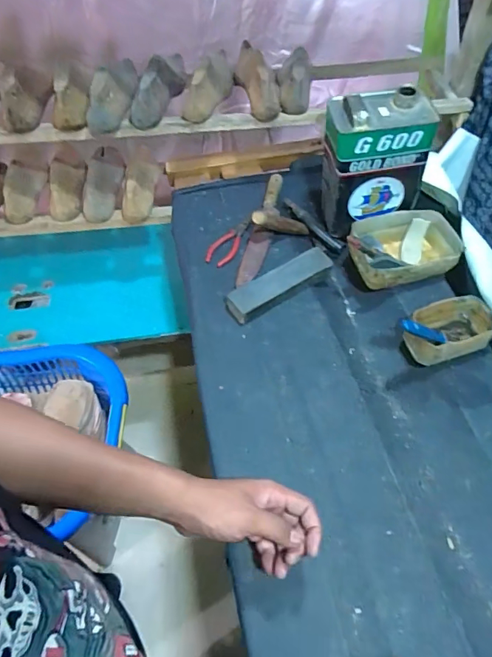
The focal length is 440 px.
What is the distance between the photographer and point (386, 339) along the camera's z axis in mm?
749

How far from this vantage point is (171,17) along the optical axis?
0.99 meters

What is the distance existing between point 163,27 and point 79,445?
3.228ft

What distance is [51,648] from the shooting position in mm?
331

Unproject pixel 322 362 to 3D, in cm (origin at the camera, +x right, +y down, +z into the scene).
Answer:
(12.1, 5.2, 69.1)

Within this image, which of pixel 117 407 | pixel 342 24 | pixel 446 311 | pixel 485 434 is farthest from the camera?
pixel 342 24

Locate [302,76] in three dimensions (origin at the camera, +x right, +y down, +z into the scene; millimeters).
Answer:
(98, -437, 723)

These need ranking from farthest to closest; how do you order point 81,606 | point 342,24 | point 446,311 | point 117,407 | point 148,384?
point 148,384 → point 342,24 → point 117,407 → point 446,311 → point 81,606

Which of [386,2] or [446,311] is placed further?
[386,2]

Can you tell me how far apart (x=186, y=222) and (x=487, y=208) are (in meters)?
0.63

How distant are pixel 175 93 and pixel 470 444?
31.36 inches

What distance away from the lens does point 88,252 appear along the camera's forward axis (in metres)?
1.20

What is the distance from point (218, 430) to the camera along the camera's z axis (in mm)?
637

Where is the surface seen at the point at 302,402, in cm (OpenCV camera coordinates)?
(8.5, 10.6, 65.9)

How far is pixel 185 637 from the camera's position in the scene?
1311 millimetres

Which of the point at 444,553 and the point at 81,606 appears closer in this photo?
the point at 81,606

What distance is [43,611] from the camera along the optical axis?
1.072 feet

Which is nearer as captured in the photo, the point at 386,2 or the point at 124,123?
the point at 124,123

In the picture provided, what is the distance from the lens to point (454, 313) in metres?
0.70

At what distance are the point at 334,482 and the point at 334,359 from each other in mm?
183

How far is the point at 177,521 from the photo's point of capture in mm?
450

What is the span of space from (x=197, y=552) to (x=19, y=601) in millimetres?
1207

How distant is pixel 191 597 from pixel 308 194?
1168 millimetres
